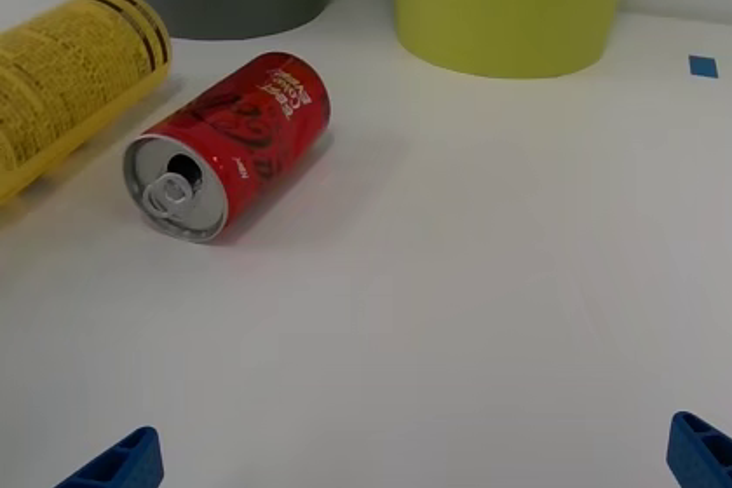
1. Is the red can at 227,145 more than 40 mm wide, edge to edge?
yes
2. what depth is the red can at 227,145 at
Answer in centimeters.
28.9 cm or so.
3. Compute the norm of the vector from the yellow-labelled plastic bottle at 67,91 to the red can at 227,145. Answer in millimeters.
My estimate is 100 mm.
